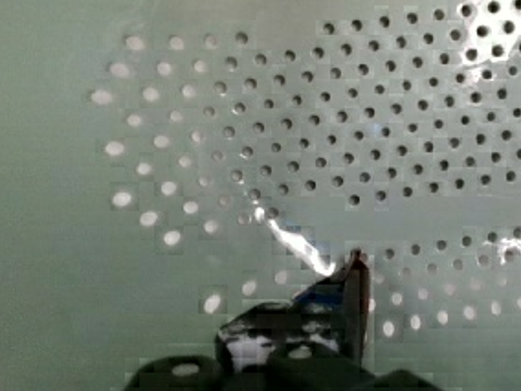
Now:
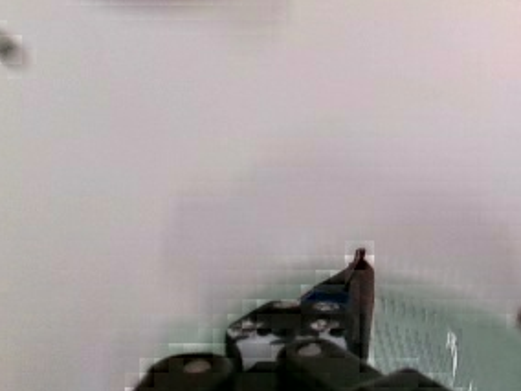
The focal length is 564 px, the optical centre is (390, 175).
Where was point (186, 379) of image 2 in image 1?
on the gripper
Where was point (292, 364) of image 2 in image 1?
on the gripper
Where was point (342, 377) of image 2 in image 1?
on the gripper
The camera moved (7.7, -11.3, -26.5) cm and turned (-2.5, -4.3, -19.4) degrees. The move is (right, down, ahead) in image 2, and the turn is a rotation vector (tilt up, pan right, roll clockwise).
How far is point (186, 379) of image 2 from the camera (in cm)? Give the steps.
Same point in image 1: it moves with the camera, so can't triangulate
Estimated depth ≈ 9.3 cm
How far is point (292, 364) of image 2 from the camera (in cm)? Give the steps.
Same point in image 1: it moves with the camera, so can't triangulate
Estimated depth ≈ 9.9 cm
